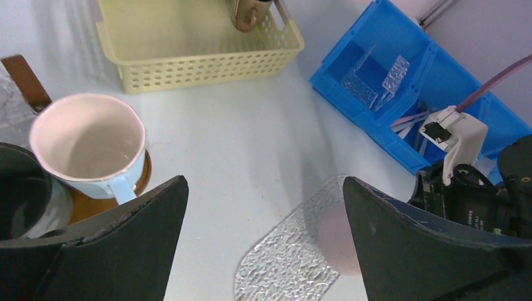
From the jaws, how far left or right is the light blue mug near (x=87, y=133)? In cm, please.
Left by 18.5 cm.
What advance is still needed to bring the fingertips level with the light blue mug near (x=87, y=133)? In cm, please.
About 11.2 cm.
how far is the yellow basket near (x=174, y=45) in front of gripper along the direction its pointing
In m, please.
About 0.344 m.
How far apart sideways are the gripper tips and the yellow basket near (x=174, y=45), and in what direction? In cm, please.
Left by 15.4 cm.
